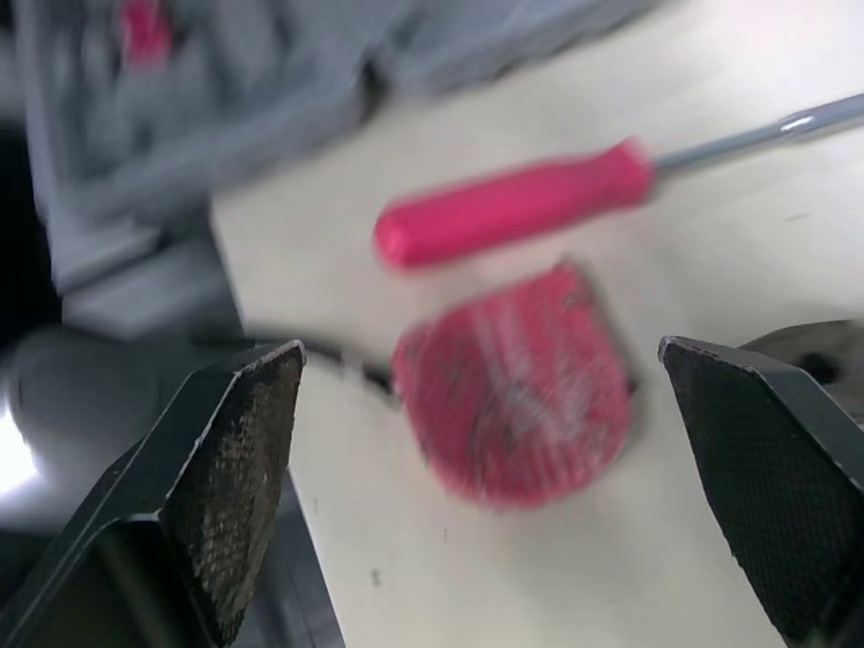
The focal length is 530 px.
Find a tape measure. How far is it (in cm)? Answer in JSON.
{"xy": [521, 385], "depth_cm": 13.1}
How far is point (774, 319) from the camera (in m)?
0.145
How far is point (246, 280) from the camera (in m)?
0.170
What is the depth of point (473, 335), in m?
0.138
